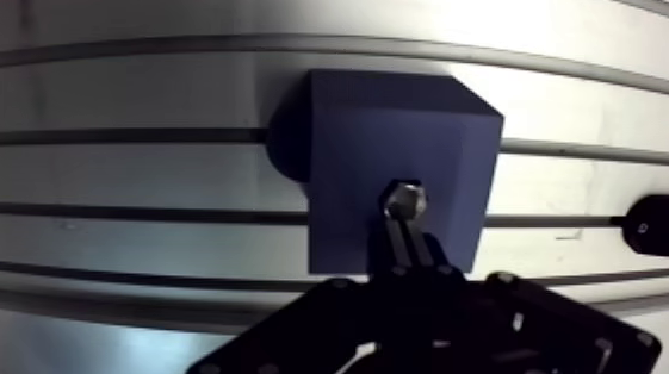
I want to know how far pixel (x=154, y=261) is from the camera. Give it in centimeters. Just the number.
27.1
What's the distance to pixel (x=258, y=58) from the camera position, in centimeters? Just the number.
22.1
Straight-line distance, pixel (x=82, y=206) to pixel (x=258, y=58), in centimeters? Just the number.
14.6
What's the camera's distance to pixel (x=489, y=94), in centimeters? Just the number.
23.5
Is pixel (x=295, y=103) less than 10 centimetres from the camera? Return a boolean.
false
